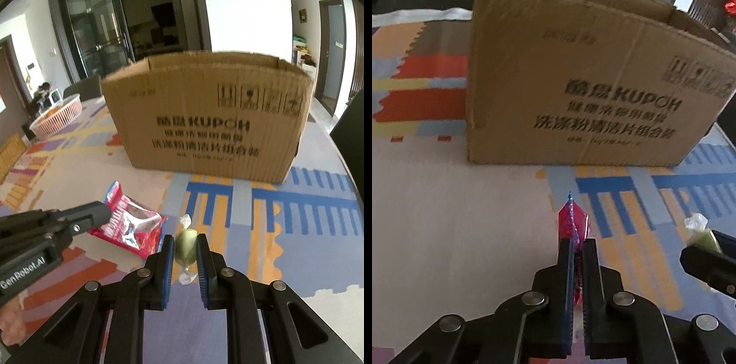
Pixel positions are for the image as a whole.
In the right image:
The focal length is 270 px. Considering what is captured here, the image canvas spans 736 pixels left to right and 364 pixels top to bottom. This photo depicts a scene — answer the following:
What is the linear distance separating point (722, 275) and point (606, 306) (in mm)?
75

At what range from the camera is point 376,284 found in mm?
147

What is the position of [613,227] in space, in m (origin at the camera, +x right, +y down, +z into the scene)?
(0.050, 0.039, 0.221)

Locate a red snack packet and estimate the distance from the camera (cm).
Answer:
(574, 222), 13.1 cm

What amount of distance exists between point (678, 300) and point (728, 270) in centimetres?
9.6

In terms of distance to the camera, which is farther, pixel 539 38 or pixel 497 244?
pixel 497 244

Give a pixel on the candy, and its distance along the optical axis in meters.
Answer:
(701, 233), 0.136 meters

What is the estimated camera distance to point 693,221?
0.14m

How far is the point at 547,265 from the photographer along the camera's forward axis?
189mm

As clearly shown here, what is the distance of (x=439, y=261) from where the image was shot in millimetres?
171

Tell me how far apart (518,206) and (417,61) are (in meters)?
0.28

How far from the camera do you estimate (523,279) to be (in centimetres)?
17.8

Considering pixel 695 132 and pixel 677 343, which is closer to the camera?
pixel 677 343

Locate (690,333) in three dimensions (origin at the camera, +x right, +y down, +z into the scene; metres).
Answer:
(0.039, 0.046, 0.063)

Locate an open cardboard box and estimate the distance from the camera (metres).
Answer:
(594, 78), 0.174 metres

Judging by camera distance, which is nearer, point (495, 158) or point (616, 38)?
point (616, 38)

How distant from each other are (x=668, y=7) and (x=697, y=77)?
153 millimetres

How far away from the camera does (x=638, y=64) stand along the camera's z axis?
16.7cm

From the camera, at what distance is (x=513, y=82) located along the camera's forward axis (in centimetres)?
16.7

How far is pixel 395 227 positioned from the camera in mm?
177
